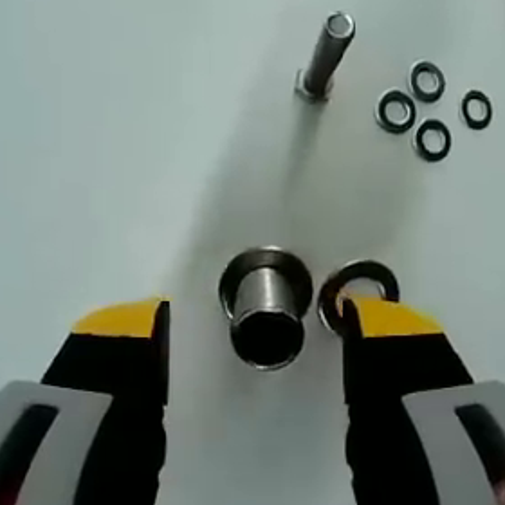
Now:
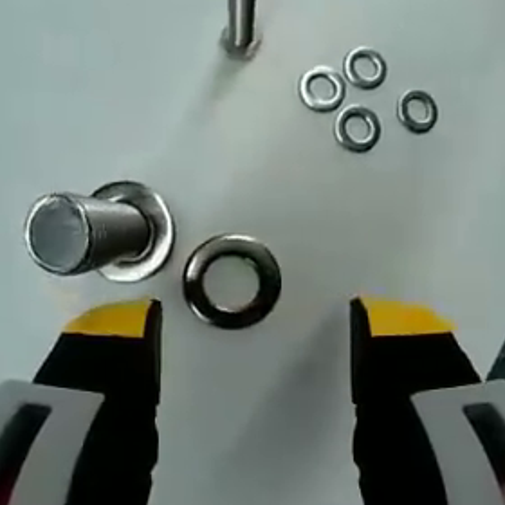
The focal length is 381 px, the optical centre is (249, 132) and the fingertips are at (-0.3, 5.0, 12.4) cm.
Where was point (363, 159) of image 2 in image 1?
[442, 166]
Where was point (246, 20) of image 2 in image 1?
[328, 73]
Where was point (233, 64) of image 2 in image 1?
[313, 108]
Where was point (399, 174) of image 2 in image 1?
[473, 172]
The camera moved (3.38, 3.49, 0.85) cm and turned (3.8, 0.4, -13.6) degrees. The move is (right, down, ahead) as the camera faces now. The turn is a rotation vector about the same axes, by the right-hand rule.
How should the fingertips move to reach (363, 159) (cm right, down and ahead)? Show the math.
Same point in image 1: (442, 166)
Lens distortion: too large to triangulate
Depth by eye ≈ 14.8 cm
Right of the camera ≈ 4.6 cm
Down from the camera ≈ 1.1 cm
From the fingertips = (right, down, depth) - fingertips = (4.6, 1.1, 14.8) - (-0.3, 5.0, 12.4) = (4.9, -3.9, 2.4) cm
Between the fingers? no
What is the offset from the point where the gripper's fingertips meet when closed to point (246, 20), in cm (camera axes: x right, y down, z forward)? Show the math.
Same point in image 1: (328, 73)
Lens distortion: small
Without the rotation = (328, 73) rotated by (-3.8, -0.4, 13.6) degrees = (333, 118)
Parallax in y = 118 - 20 = 98 px
Pixels from centre = 118 - 132 = -14 px
Depth = (focal length · move down - pixels from centre · move ahead) / parallax = (381 · 3.49 - (-14) · 0.85) / 98 = (1329.69 - (-11.9)) / 98 = 1341.59 / 98 = 13.7 cm
Right of the camera ≈ -0.1 cm
Down from the camera ≈ -4.2 cm
From the fingertips = (right, down, depth) - fingertips = (-0.1, -4.2, 13.7) - (-0.3, 5.0, 12.4) = (0.2, -9.2, 1.3) cm
Between the fingers? no
